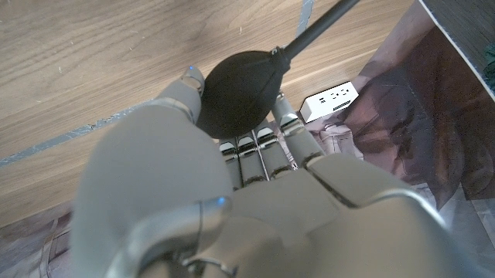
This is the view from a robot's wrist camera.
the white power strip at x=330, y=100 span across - 0.072 meters
